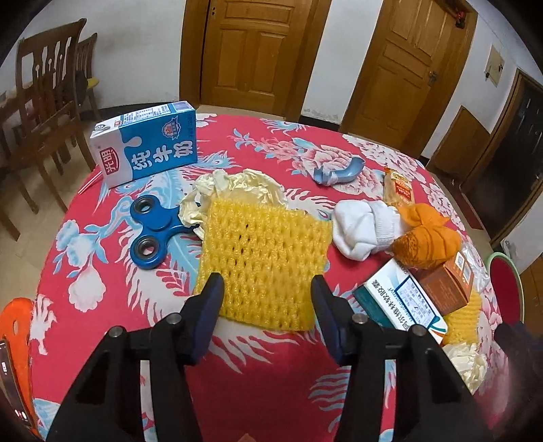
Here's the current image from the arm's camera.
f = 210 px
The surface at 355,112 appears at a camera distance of 58in.
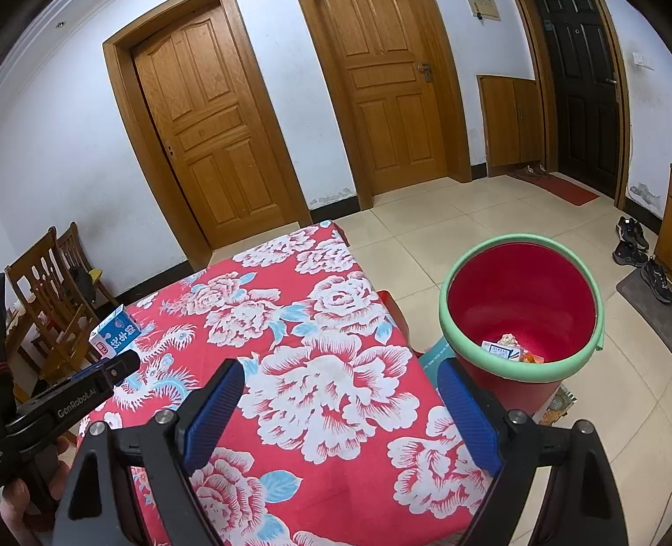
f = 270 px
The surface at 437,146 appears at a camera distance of 78in.
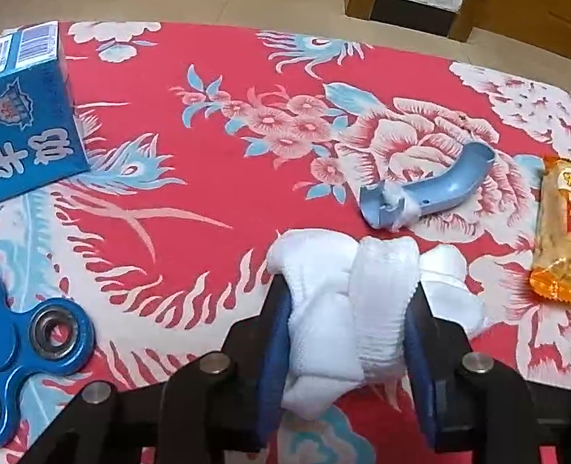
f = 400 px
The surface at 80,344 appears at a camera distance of 5in.
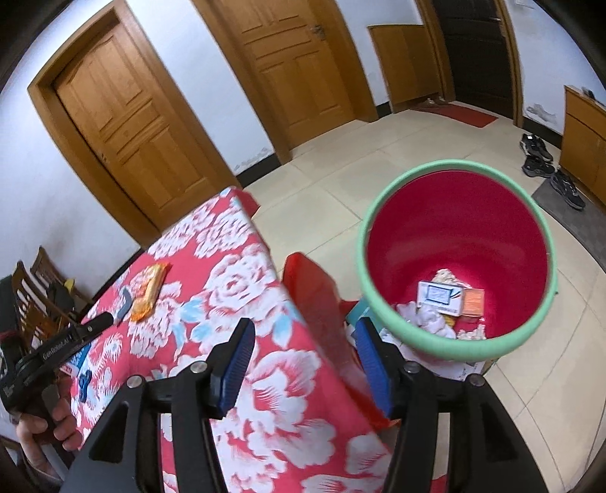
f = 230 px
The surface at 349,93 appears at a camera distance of 65in.
